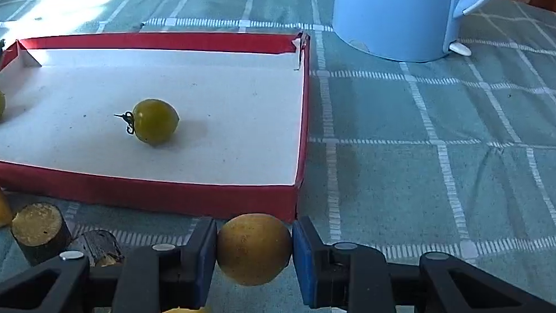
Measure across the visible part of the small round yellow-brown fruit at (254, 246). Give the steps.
Real size ≈ 2.3 cm
Opposite edges: (254, 213), (254, 286)
Apparent size = 286 − 213 = 73 px
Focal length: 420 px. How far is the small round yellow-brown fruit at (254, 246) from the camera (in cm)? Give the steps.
Depth = focal length × real size / apparent size = 420 × 2.3 / 73 = 13.2 cm
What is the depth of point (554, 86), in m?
0.40
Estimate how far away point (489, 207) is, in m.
0.27
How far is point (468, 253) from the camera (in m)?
0.24
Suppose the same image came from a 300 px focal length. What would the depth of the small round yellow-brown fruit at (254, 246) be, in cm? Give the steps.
Depth = focal length × real size / apparent size = 300 × 2.3 / 73 = 9.5 cm
